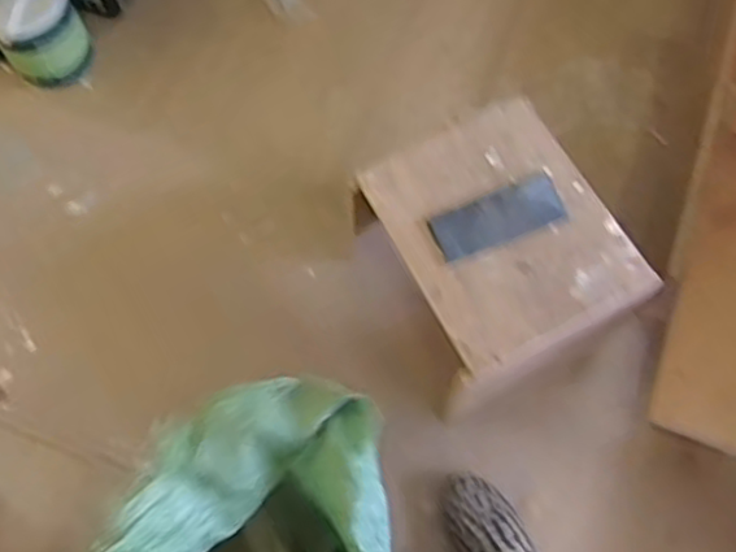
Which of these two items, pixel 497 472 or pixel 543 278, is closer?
pixel 543 278

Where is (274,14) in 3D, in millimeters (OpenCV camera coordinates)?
(-192, -536, 1624)

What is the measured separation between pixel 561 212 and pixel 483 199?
112 mm

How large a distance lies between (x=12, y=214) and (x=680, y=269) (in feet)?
3.789

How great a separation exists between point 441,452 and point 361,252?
0.362 metres

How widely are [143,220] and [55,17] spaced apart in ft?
1.340

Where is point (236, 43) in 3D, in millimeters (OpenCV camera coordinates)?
(-265, -470, 1604)

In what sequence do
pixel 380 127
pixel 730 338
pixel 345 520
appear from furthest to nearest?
pixel 380 127 > pixel 730 338 > pixel 345 520

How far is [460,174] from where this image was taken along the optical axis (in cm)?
119.2

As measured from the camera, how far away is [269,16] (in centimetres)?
161.7

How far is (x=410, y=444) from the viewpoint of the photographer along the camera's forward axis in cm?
138.5

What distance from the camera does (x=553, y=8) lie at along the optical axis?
1.701 metres

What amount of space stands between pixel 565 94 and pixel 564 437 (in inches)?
23.40

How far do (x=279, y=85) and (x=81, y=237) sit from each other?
1.520 feet

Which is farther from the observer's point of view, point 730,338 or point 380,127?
point 380,127

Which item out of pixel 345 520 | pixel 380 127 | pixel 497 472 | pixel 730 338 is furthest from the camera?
pixel 380 127

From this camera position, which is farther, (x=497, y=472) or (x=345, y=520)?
(x=497, y=472)

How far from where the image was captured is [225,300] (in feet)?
4.851

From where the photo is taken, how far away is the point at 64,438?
4.541 ft

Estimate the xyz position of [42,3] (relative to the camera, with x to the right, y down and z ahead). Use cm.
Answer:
(-58.9, -49.3, 142.1)

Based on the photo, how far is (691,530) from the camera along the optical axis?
4.302 ft

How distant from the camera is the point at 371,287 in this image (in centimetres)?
146.3

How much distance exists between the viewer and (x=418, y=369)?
1413 millimetres
